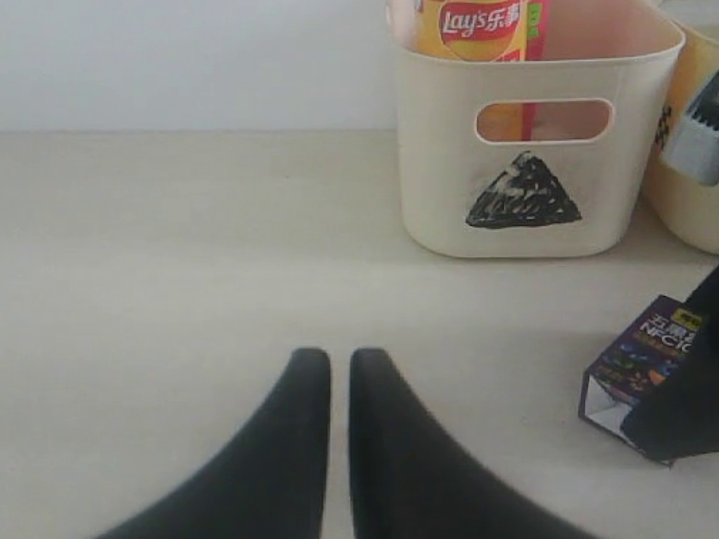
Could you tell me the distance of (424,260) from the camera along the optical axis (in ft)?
1.610

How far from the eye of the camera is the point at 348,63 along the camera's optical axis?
2.130ft

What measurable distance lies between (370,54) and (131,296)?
1.063 feet

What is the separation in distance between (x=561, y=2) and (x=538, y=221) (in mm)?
239

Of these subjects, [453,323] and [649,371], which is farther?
[453,323]

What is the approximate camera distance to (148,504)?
1.088 ft

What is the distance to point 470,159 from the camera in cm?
43.4

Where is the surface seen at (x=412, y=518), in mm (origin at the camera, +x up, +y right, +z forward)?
(-23, 5, 67)

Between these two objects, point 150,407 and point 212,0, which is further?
point 212,0

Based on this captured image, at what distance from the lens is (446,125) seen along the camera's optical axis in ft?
1.388

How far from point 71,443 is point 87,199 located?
0.277 m

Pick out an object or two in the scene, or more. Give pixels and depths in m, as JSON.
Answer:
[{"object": "triangle", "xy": [524, 196], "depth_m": 0.449}]

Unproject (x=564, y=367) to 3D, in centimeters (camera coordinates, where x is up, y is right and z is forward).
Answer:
(-5.5, 11.4, 39.8)

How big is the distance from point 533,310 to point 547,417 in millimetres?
89

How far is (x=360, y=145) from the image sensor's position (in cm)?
65.5

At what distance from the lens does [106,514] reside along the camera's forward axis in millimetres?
328

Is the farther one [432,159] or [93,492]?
[432,159]

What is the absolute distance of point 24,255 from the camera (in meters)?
0.514
